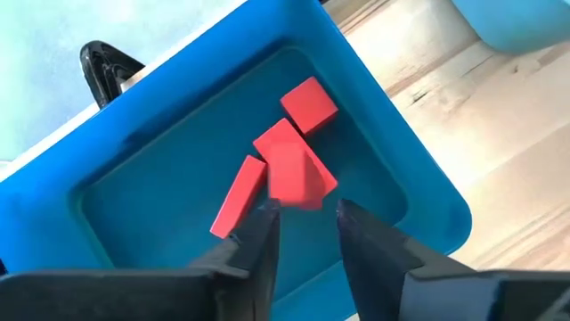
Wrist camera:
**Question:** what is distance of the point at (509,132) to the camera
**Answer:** Roughly 21.4 cm

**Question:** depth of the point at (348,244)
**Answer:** Roughly 9.2 cm

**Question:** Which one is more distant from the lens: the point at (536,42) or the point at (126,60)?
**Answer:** The point at (126,60)

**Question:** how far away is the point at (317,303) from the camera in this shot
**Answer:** Roughly 21.3 cm

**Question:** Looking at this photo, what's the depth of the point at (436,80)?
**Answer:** Roughly 22.1 cm

